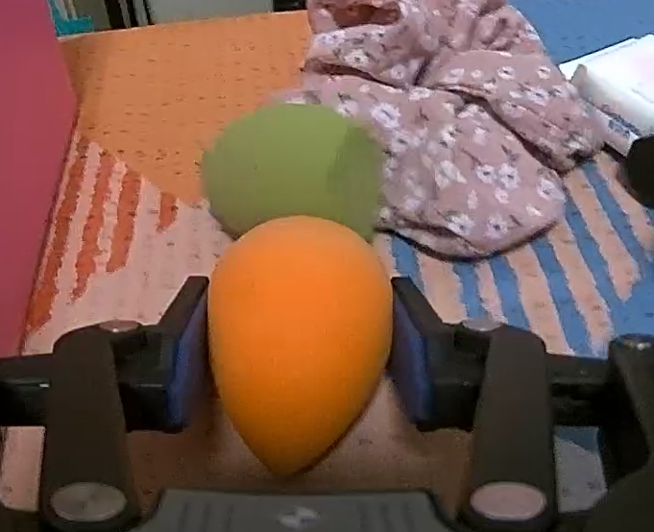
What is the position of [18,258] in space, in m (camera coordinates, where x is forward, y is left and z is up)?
(0.179, 0.082, 0.000)

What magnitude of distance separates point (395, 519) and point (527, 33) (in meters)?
0.20

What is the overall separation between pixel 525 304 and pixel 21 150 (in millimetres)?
142

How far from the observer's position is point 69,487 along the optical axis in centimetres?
6.6

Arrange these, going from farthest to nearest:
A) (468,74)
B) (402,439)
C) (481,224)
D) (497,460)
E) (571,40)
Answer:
(571,40), (468,74), (481,224), (402,439), (497,460)

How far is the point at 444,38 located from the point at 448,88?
0.076 ft

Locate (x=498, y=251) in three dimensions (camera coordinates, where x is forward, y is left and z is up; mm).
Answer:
(190, -46, 3)

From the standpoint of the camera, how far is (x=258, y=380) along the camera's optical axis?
126mm

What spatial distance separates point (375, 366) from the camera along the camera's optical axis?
13.3 cm

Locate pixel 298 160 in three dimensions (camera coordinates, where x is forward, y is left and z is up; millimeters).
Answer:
(169, 7, 25)

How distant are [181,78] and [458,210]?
131 mm

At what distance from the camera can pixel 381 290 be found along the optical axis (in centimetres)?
13.6

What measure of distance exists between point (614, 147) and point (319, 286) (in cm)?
12.0

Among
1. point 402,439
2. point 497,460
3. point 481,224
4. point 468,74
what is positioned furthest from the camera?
point 468,74

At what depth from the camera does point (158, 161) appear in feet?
0.74

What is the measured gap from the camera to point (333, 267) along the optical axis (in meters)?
0.13

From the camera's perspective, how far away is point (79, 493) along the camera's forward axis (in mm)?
65

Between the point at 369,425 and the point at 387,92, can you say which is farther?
the point at 387,92

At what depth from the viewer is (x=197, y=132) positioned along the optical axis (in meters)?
0.24

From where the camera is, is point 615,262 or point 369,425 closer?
point 369,425

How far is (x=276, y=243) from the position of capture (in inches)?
5.39

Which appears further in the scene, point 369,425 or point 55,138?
point 55,138

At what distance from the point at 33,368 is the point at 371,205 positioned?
0.337ft
